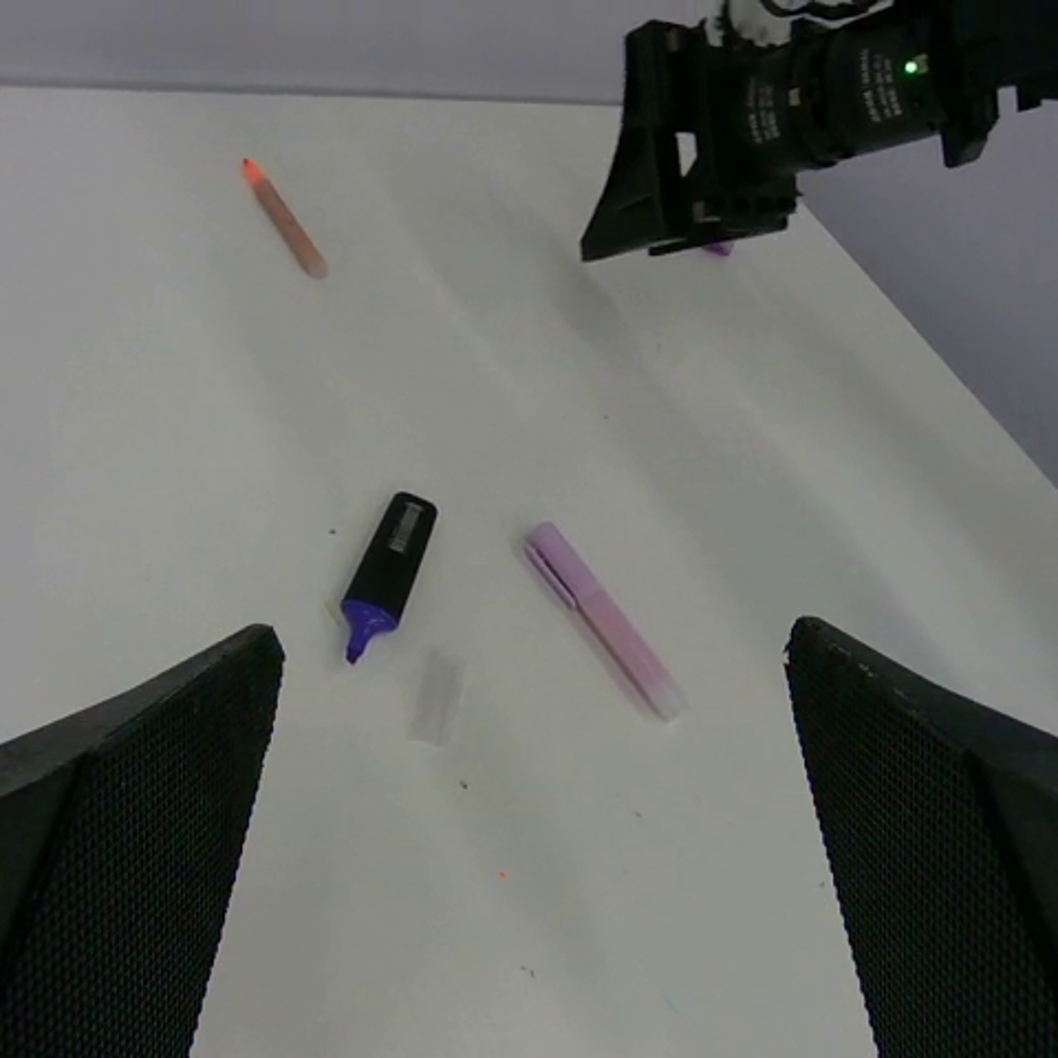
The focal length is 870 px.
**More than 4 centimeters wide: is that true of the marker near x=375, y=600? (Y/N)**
N

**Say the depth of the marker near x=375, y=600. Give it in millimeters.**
Relative to the camera, the marker near x=375, y=600 sits at a depth of 388 millimeters.

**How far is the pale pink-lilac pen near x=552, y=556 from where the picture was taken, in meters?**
The camera is separated from the pale pink-lilac pen near x=552, y=556 by 0.442 meters.

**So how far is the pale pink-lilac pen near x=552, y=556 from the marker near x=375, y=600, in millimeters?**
The actual distance between the pale pink-lilac pen near x=552, y=556 and the marker near x=375, y=600 is close to 98 millimeters.

